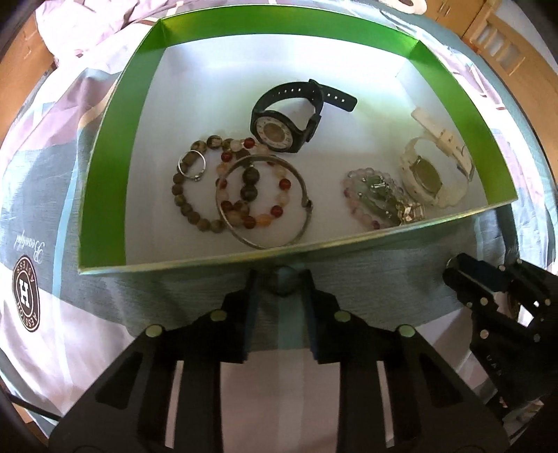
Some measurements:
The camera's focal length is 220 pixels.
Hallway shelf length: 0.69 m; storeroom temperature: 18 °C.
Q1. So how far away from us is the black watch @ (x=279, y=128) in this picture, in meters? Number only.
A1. 0.127

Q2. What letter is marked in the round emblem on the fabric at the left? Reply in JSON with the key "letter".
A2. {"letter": "H"}

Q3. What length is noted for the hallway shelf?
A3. The hallway shelf is noted as 0.69 m long.

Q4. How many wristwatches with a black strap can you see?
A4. There is one wristwatch with a black strap.

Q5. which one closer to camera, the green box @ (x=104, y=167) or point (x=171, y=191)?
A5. green box @ (x=104, y=167)

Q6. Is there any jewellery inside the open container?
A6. Yes, there is.

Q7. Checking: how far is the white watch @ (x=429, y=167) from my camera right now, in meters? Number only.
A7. 0.146

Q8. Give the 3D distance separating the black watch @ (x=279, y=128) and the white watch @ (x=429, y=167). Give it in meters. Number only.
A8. 0.130

